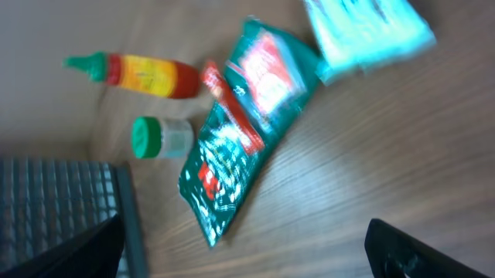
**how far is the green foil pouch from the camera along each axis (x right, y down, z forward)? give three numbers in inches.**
(-0.6, 0.9, 13.1)

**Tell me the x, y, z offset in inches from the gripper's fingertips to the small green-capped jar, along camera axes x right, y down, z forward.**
(-5.0, -1.5, 11.1)

